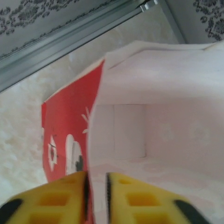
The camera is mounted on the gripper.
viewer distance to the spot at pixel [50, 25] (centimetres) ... 32
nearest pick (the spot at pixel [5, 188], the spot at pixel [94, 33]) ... spot at pixel [5, 188]
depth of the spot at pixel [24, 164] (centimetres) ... 29
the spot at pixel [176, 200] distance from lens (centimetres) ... 7
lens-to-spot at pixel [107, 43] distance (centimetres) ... 36
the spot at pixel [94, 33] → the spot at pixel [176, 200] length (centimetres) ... 35
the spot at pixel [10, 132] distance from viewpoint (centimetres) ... 29
